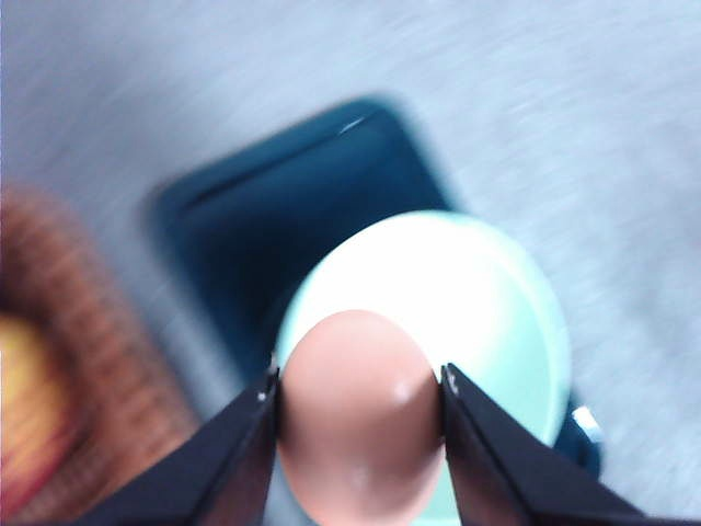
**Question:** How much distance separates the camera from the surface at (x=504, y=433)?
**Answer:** 9.3 cm.

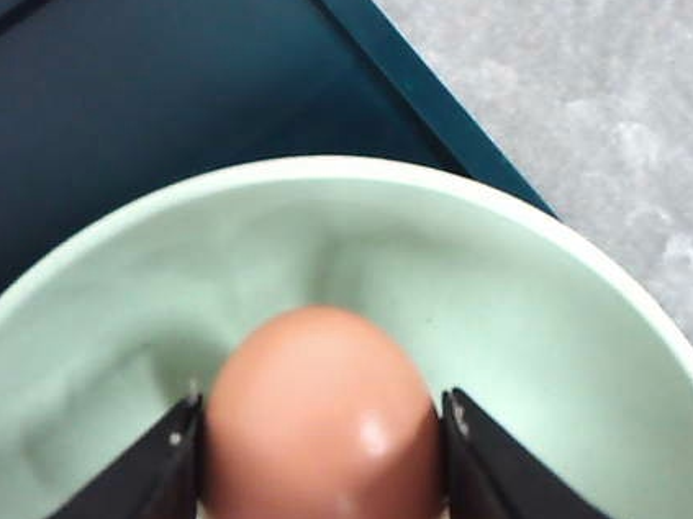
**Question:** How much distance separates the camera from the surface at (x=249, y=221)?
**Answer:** 12.9 cm.

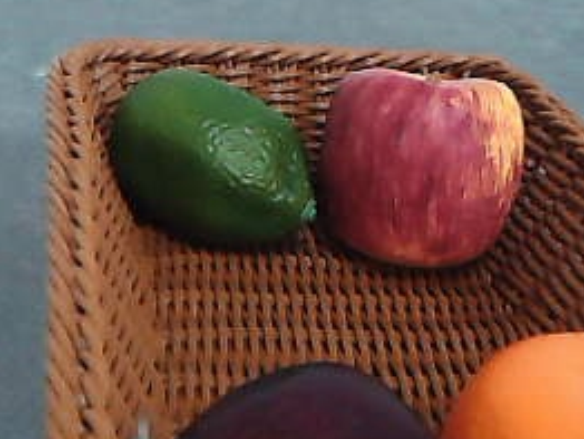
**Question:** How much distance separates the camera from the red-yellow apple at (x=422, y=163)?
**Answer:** 34.6 cm.

